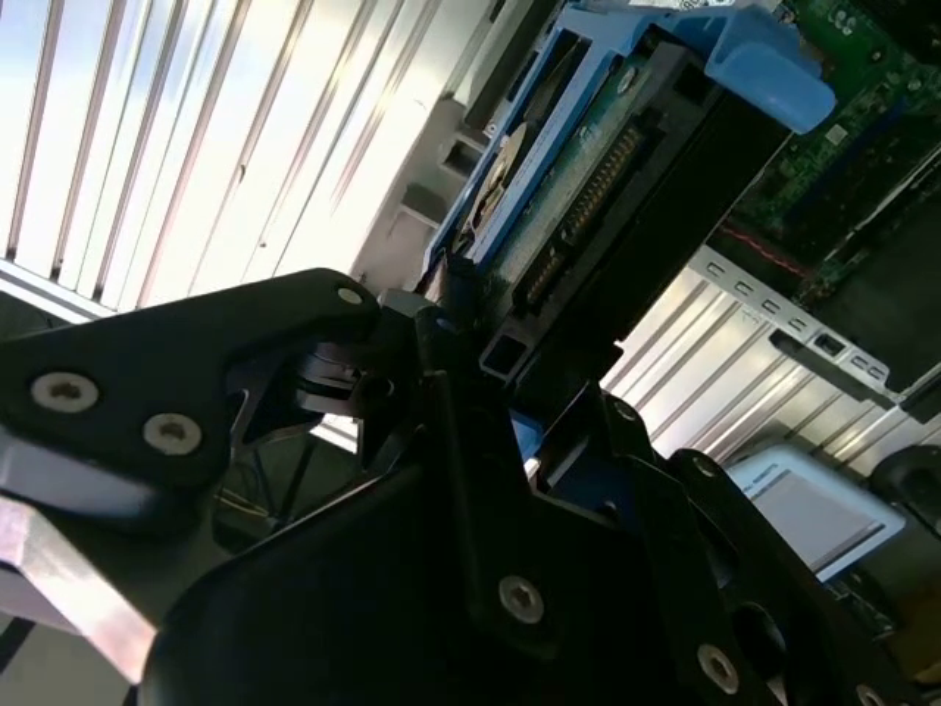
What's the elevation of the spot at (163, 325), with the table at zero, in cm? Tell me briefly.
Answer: The spot at (163, 325) is 41.4 centimeters above the table.
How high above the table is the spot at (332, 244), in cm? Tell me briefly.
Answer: Measured up from the table, the spot at (332, 244) is at 0.0 centimeters.
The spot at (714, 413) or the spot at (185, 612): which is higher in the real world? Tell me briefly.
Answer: Of the spot at (714, 413) and the spot at (185, 612), the spot at (185, 612) is higher.
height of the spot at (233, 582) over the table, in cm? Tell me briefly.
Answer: The spot at (233, 582) is 44.8 centimeters above the table.
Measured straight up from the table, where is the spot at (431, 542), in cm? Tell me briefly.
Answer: Relative to the table, the height of the spot at (431, 542) is 43.5 centimeters.
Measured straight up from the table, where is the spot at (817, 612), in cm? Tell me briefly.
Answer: The spot at (817, 612) is 42.7 centimeters above the table.
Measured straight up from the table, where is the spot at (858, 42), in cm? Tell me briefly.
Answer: Measured up from the table, the spot at (858, 42) is at 1.8 centimeters.
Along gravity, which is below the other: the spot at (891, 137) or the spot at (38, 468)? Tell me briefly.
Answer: Of the spot at (891, 137) and the spot at (38, 468), the spot at (891, 137) is lower.
